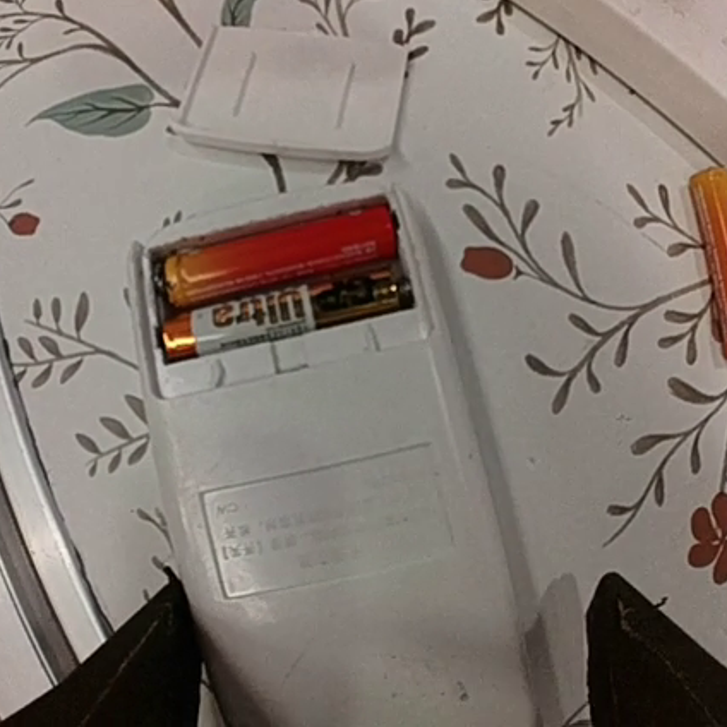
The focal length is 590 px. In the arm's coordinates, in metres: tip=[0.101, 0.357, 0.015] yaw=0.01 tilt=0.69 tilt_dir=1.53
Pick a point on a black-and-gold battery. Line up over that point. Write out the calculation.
Black-and-gold battery: pixel (288, 312)
Spot straight below the gripper: (392, 612)
Gap right in the image ≈ -0.016 m
Gap up in the image ≈ 0.052 m
Image right, in the arm's axes = (cos(yaw), sin(yaw)) = (cos(0.01), sin(0.01)) = (1.000, 0.010)
Image up, in the arm's axes = (-sin(yaw), cos(yaw)) = (-0.010, 1.000)
Move = gap right × image right + gap up × image up = -0.016 × (1.000, 0.010) + 0.052 × (-0.010, 1.000) = (-0.017, 0.052) m
New position = tip + move = (0.101, 0.357) + (-0.017, 0.052) = (0.084, 0.409) m
Length of the move = √((-0.017)² + 0.052²) = 0.055 m
Lined up before moving (within 0.02 m)? 0.055 ≥ 0.02, so no
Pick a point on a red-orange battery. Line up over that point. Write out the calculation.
Red-orange battery: pixel (283, 256)
Spot straight below the gripper: (392, 612)
Gap right in the image ≈ -0.018 m
Gap up in the image ≈ 0.062 m
Image right, in the arm's axes = (cos(yaw), sin(yaw)) = (cos(0.01), sin(0.01)) = (1.000, 0.010)
Image up, in the arm's axes = (-sin(yaw), cos(yaw)) = (-0.010, 1.000)
Move = gap right × image right + gap up × image up = -0.018 × (1.000, 0.010) + 0.062 × (-0.010, 1.000) = (-0.019, 0.062) m
New position = tip + move = (0.101, 0.357) + (-0.019, 0.062) = (0.082, 0.419) m
Length of the move = √((-0.019)² + 0.062²) = 0.065 m
Lined up before moving (within 0.02 m)? 0.065 ≥ 0.02, so no
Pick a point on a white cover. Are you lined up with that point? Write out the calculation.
White cover: pixel (294, 93)
Spot straight below the gripper: (392, 612)
Gap right in the image ≈ -0.019 m
Gap up in the image ≈ 0.106 m
Image right, in the arm's axes = (cos(yaw), sin(yaw)) = (cos(0.01), sin(0.01)) = (1.000, 0.010)
Image up, in the arm's axes = (-sin(yaw), cos(yaw)) = (-0.010, 1.000)
Move = gap right × image right + gap up × image up = -0.019 × (1.000, 0.010) + 0.106 × (-0.010, 1.000) = (-0.020, 0.106) m
New position = tip + move = (0.101, 0.357) + (-0.020, 0.106) = (0.081, 0.463) m
Length of the move = √((-0.020)² + 0.106²) = 0.108 m
Lined up (within 0.02 m)? 0.108 ≥ 0.02, so no
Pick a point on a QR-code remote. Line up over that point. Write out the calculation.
QR-code remote: pixel (672, 24)
Spot straight below the gripper: (392, 612)
Gap right in the image ≈ 0.065 m
Gap up in the image ≈ 0.116 m
Image right, in the arm's axes = (cos(yaw), sin(yaw)) = (cos(0.01), sin(0.01)) = (1.000, 0.010)
Image up, in the arm's axes = (-sin(yaw), cos(yaw)) = (-0.010, 1.000)
Move = gap right × image right + gap up × image up = 0.065 × (1.000, 0.010) + 0.116 × (-0.010, 1.000) = (0.064, 0.117) m
New position = tip + move = (0.101, 0.357) + (0.064, 0.117) = (0.165, 0.474) m
Length of the move = √(0.064² + 0.117²) = 0.133 m
Lined up before moving (within 0.02 m)? 0.133 ≥ 0.02, so no
